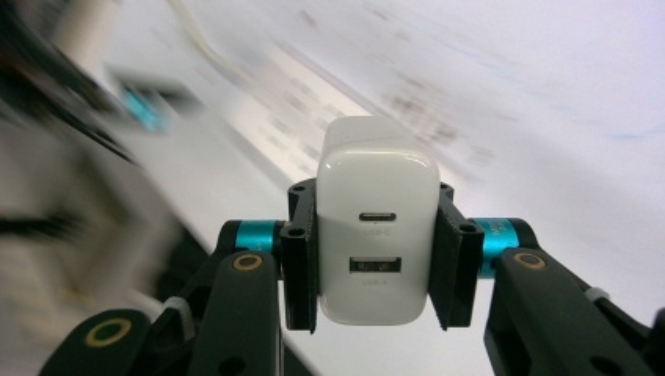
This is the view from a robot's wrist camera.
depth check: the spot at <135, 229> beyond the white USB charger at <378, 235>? Yes.
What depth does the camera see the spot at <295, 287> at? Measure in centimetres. Approx. 8.3 centimetres.
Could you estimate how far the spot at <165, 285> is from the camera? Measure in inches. Approx. 15.6 inches.
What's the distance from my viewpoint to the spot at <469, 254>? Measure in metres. Approx. 0.079 metres.
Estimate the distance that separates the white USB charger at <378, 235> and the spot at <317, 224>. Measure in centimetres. Approx. 1.6 centimetres.
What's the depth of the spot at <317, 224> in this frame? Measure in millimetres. Approx. 91 millimetres.
